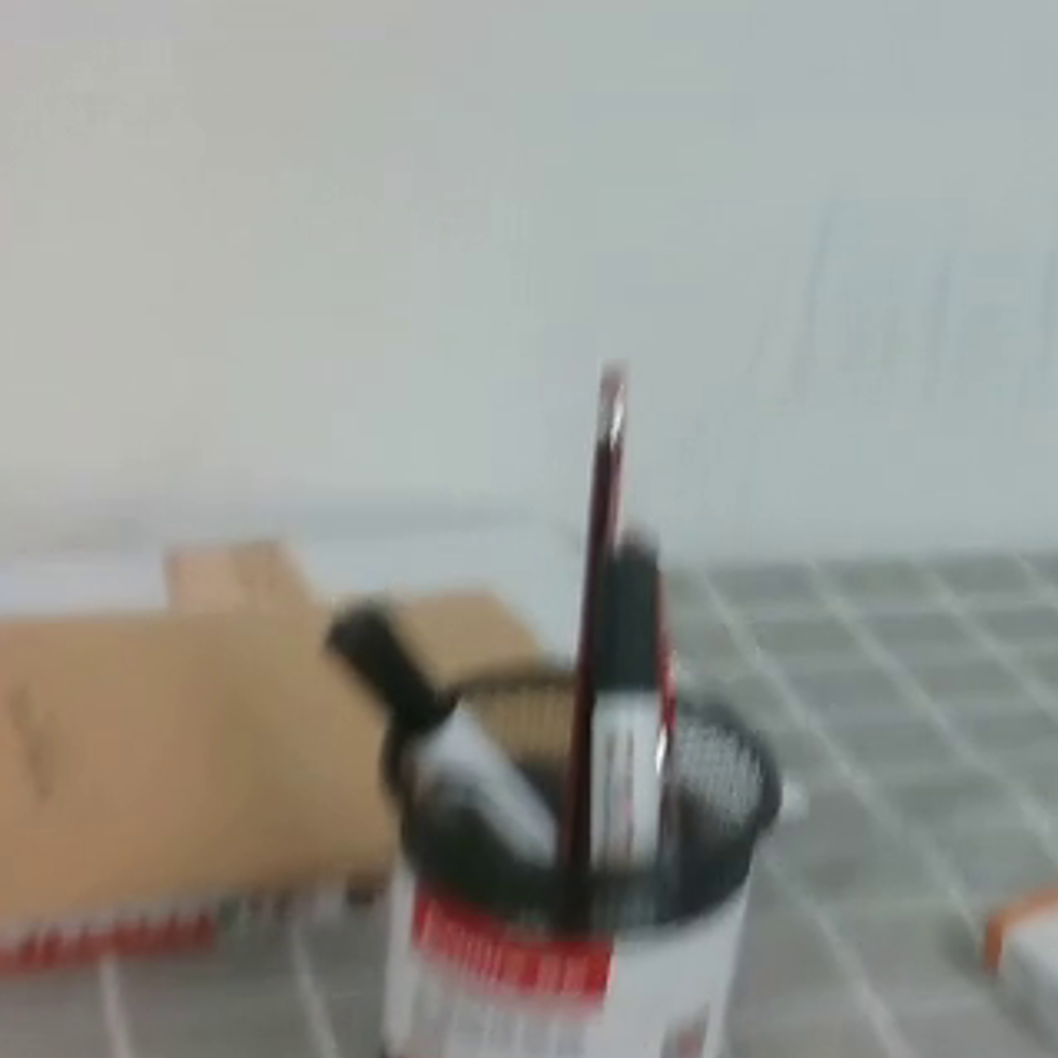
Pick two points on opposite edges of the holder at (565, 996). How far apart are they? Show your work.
Physical span ≈ 7.8 cm
Edge pixels: (389, 948), (737, 956)
Span in the image = √((737 − 389)² + (956 − 948)²) = 348 px
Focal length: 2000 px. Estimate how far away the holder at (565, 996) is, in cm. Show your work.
Depth = focal length × physical span / span in the image = 2000 × 7.8 / 348 = 44.8 cm
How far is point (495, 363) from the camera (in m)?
0.72
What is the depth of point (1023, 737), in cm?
68.3
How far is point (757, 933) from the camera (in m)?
0.56
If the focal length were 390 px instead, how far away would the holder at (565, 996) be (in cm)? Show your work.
Depth = focal length × physical span / span in the image = 390 × 7.8 / 348 = 8.7 cm
